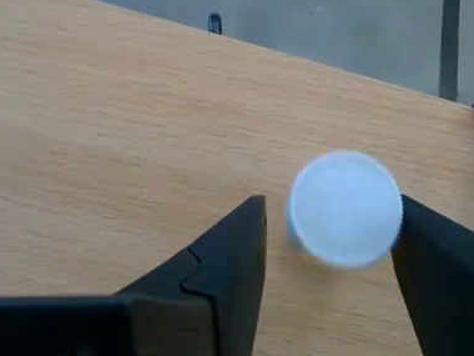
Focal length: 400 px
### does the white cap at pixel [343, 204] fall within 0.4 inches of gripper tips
nope

